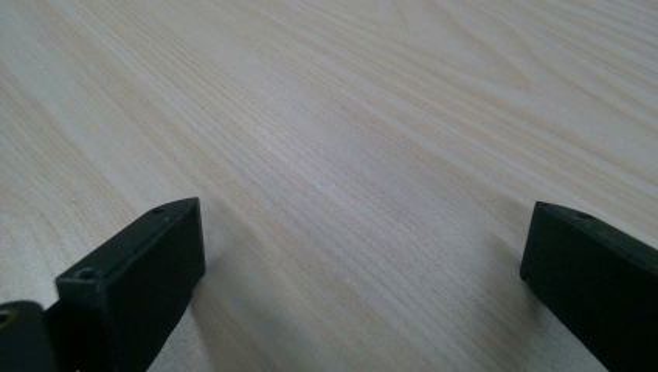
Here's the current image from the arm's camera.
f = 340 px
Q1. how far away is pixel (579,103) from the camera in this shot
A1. Looks like 12.7 cm.

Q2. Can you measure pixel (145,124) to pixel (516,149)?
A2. Close to 13.3 cm.

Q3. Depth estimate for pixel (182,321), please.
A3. 9.2 cm from the camera.

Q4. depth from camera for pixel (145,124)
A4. The camera is 12.2 cm from pixel (145,124).

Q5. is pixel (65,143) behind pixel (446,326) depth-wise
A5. Yes

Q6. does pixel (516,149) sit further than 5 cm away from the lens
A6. Yes

